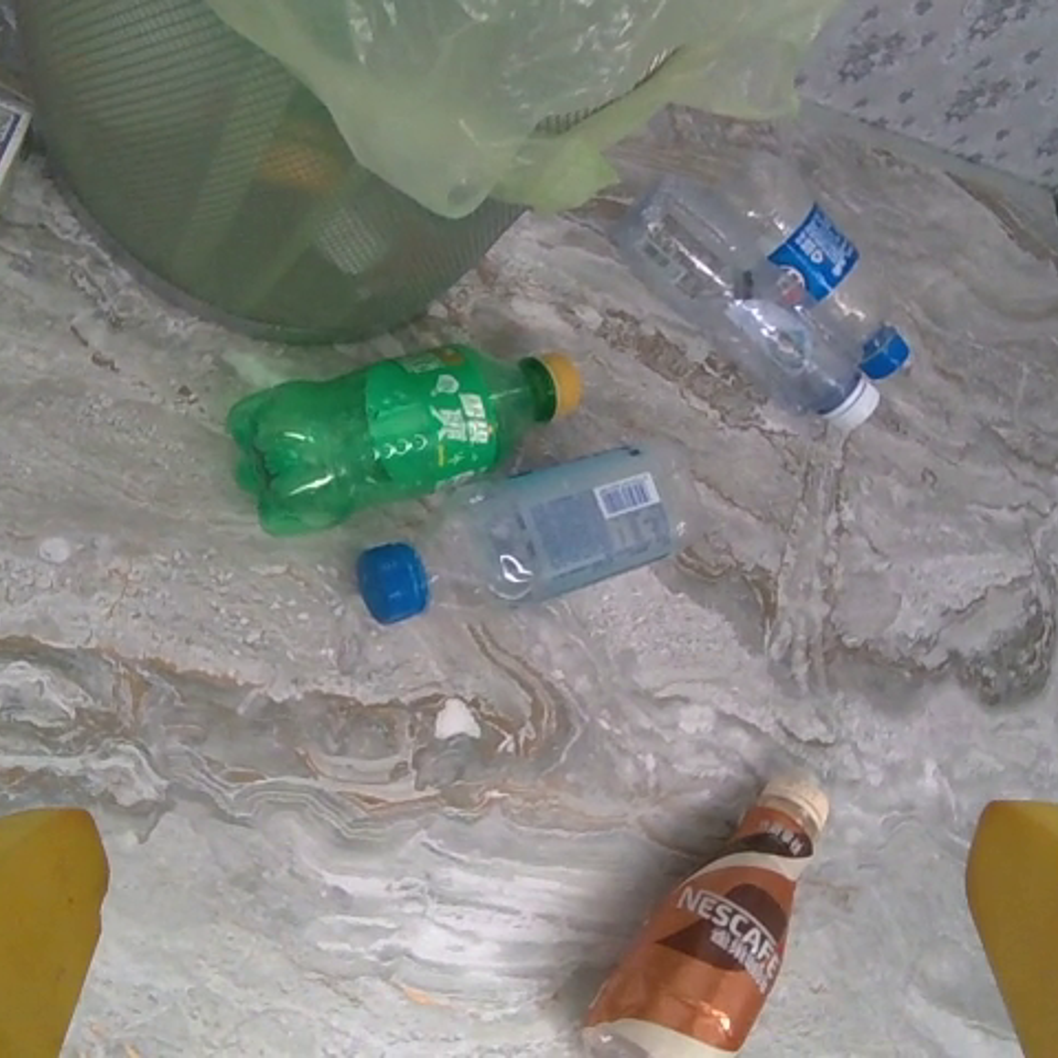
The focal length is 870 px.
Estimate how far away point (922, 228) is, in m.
0.65
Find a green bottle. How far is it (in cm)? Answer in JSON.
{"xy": [413, 424], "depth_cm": 35.1}
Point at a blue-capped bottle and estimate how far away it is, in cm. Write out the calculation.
Location: (541, 534)
Edges: (512, 478), (541, 600)
Apparent size = √((541 - 512)² + (600 - 478)²) = 125 px
Physical size ≈ 5.4 cm
Depth = focal length × physical size / apparent size = 870 × 5.4 / 125 = 37.6 cm
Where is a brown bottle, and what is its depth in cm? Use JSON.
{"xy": [688, 992], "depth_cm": 34.4}
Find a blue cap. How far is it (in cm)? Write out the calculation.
Location: (393, 583)
Edges: (381, 545), (405, 618)
Apparent size = √((405 - 381)² + (618 - 545)²) = 77 px
Physical size ≈ 3.2 cm
Depth = focal length × physical size / apparent size = 870 × 3.2 / 77 = 36.2 cm
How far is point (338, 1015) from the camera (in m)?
0.34
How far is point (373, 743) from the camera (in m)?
0.37
